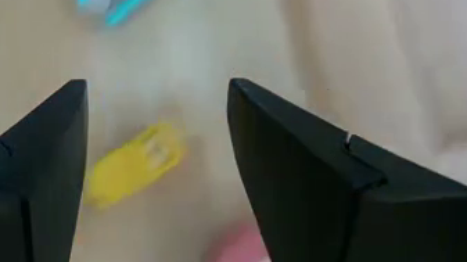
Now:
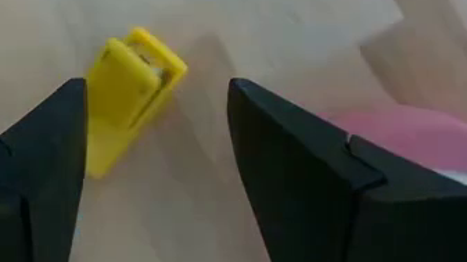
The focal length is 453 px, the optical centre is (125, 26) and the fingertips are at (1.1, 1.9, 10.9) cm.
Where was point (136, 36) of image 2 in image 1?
[156, 127]
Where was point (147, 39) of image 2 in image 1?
[163, 130]
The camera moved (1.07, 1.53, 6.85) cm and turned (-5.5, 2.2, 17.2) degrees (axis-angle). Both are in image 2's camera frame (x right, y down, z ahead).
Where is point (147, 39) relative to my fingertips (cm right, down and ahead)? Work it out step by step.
Same point in image 1: (163, 130)
Lens distortion: small
With the camera's turn undone = (163, 130) rotated by (5.5, -2.2, -17.2) degrees = (167, 73)
Shift in y = 73 - 39 = 34 px
Pixels from centre = 73 - 26 = 47 px
Depth = (focal length * move down - pixels from centre * move ahead) / shift = (453 * 1.53 - 47 * 6.85) / 34 = (693.09 - 321.95) / 34 = 371.14 / 34 = 10.9 cm
Right of the camera = (x - centre x) * depth / focal length = (147 - 125) * 10.9 / 453 = 0.5 cm
Down from the camera = (y - centre y) * depth / focal length = (39 - 26) * 10.9 / 453 = 0.3 cm
Offset = (right, down, depth) - fingertips = (0.5, 0.3, 10.9) - (1.1, 1.9, 10.9) = (-0.6, -1.6, 0.0) cm
Between the fingers? maybe
